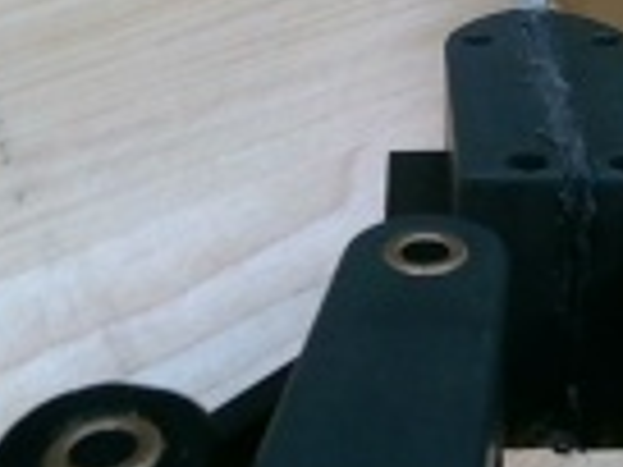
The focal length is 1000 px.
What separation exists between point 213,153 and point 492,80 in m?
0.13

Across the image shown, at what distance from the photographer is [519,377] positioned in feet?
0.29

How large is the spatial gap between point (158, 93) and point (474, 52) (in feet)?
0.44

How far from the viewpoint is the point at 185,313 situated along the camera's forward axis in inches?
8.15

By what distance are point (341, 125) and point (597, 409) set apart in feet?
0.51

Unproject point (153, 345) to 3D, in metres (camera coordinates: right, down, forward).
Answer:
(-0.029, 0.021, 0.203)

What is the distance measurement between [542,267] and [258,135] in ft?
0.50

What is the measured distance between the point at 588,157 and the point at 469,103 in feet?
0.05

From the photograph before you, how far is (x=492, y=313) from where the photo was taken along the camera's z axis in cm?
7.2

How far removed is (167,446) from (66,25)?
0.20 m

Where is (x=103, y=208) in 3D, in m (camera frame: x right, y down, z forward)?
(-0.043, -0.006, 0.219)

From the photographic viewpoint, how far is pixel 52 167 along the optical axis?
0.738 feet

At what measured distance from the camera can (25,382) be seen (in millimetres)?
198

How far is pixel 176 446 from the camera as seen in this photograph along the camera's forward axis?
0.213ft

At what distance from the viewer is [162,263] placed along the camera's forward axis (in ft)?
0.70

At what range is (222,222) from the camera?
219 mm

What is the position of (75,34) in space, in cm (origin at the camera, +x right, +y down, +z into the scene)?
(-5.6, -4.9, 24.7)

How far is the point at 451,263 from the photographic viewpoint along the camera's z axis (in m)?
0.08
